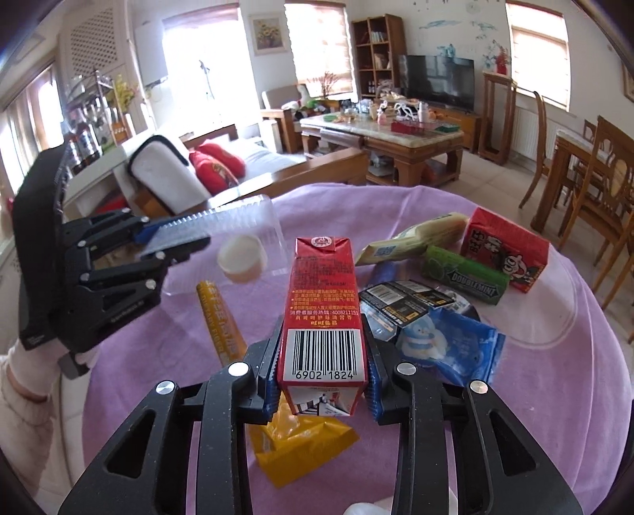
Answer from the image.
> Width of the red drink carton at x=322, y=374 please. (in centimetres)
About 3.0 centimetres across.
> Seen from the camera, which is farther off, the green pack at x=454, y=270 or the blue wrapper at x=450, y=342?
The green pack, by depth.
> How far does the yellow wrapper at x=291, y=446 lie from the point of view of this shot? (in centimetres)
The yellow wrapper at x=291, y=446 sits about 11.6 centimetres away.
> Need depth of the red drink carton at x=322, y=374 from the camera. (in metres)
That's 0.077 metres.
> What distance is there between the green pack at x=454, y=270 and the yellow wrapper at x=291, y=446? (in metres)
Around 0.183 metres, point to point.
